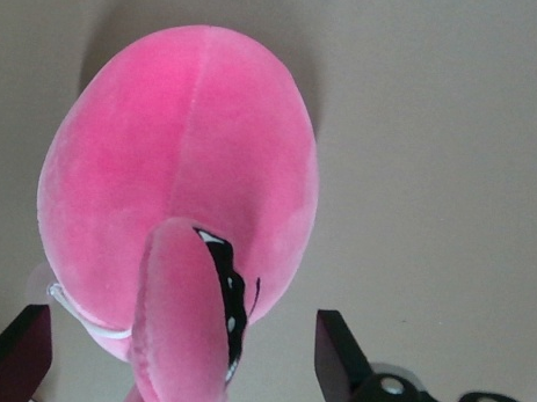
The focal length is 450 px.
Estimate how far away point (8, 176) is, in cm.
33.7
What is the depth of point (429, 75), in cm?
26.8
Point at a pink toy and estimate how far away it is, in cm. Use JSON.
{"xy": [179, 182], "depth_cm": 17.0}
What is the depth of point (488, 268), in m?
0.32
